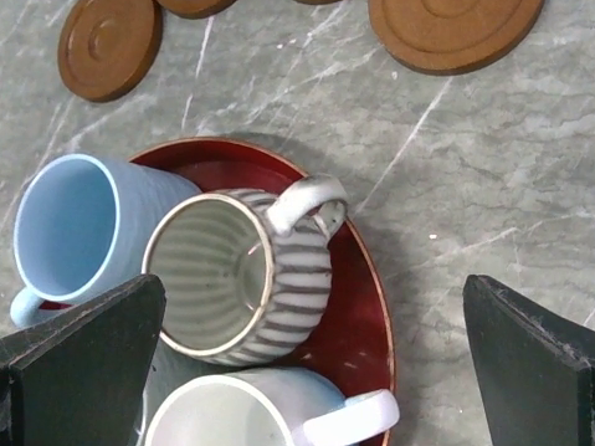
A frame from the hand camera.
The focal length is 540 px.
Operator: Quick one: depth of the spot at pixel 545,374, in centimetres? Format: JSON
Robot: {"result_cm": 9.0}
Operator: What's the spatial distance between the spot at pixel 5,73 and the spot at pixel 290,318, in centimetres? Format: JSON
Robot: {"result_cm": 42.3}
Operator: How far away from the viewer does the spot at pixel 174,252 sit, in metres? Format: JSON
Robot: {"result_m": 0.316}
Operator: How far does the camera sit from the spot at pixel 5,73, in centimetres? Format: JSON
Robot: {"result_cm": 53.5}
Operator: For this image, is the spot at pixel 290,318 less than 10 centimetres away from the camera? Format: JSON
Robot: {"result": false}
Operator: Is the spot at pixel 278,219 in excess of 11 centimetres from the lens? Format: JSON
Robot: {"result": true}
